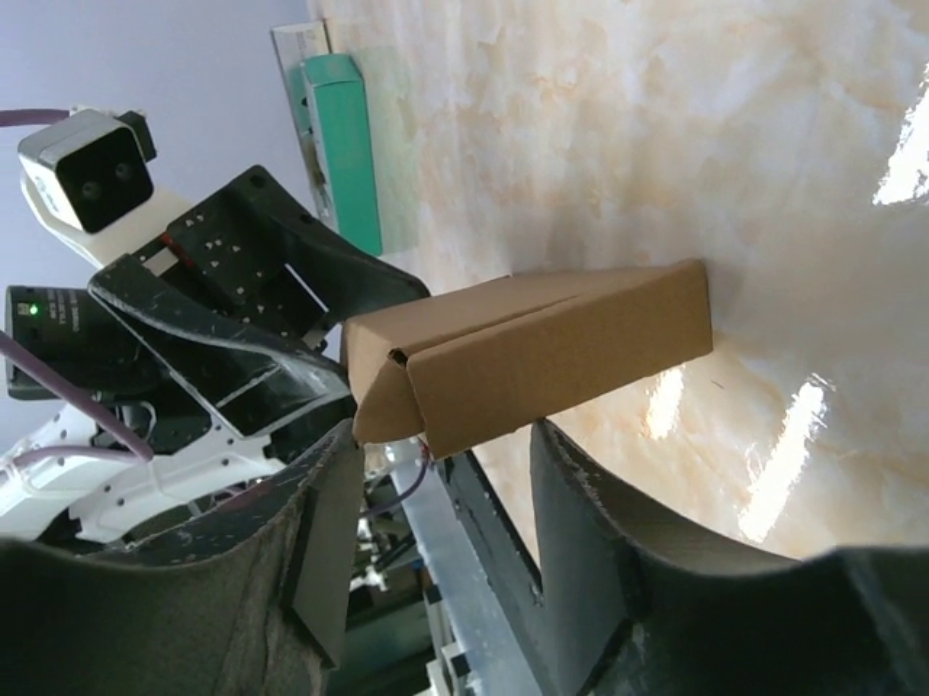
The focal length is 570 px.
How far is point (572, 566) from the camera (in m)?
0.095
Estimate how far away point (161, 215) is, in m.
0.285
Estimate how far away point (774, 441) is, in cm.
14.3
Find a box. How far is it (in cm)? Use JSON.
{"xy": [337, 102], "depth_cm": 44.7}
